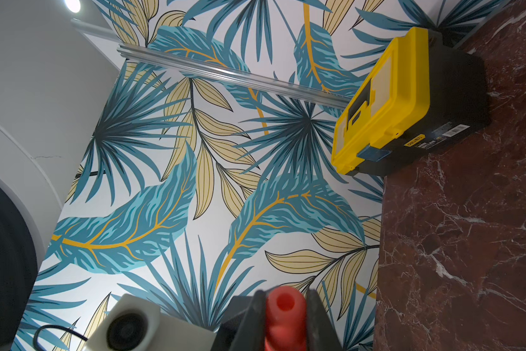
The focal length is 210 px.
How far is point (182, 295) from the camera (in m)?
0.616
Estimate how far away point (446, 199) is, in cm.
44.0
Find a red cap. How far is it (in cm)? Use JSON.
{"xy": [286, 302], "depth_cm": 8.4}
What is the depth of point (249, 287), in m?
0.645
